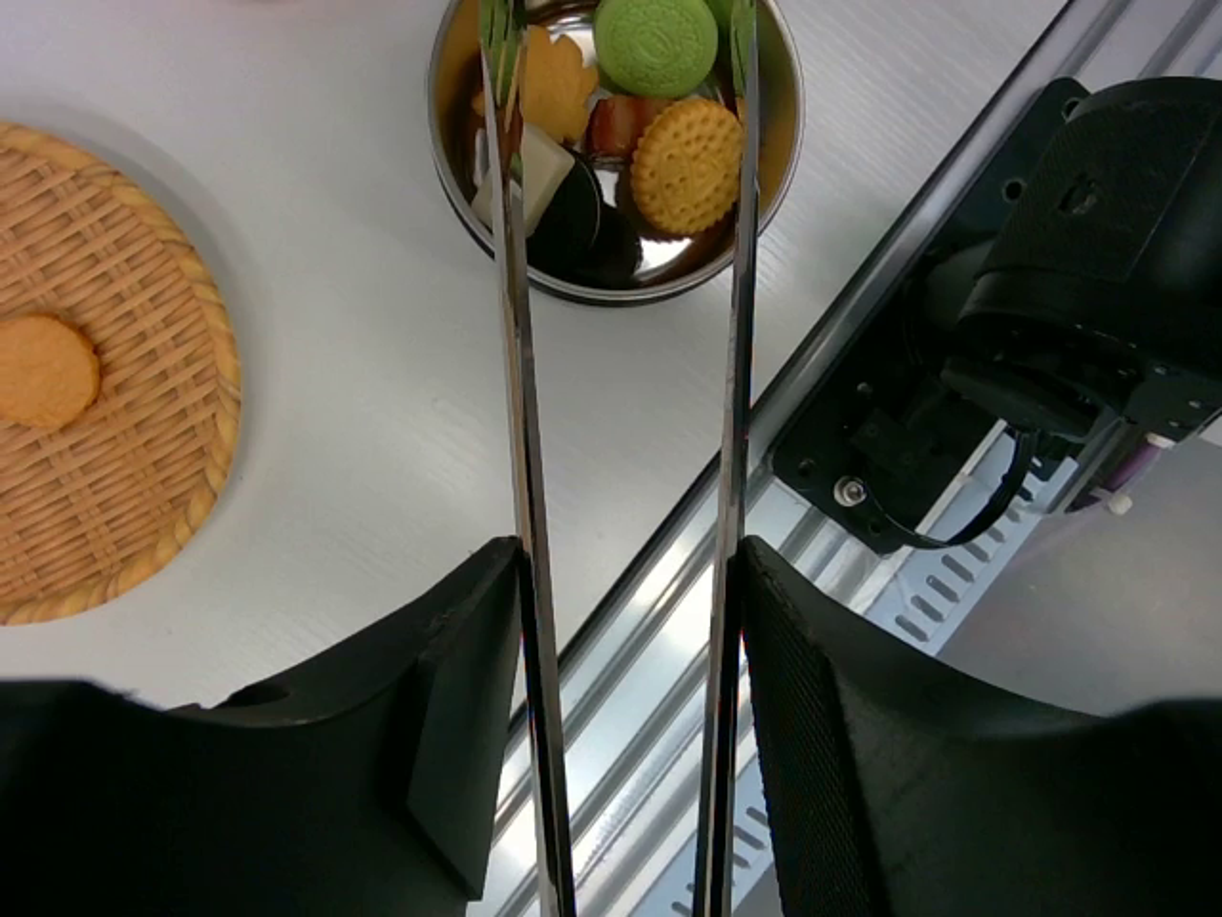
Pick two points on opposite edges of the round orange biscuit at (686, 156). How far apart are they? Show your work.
Physical size ≈ 4.6 cm
Opposite edges: (680, 234), (692, 99)
Size in the image = √((692 − 680)² + (234 − 99)²) = 136 px
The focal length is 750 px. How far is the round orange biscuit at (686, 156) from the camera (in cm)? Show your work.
Depth = focal length × physical size ÷ size in the image = 750 × 4.6 ÷ 136 = 25.4 cm
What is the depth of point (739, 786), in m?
0.33
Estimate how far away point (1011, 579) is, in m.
0.33
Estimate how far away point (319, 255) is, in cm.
28.6
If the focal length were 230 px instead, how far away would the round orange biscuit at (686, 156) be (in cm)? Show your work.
Depth = focal length × physical size ÷ size in the image = 230 × 4.6 ÷ 136 = 7.8 cm
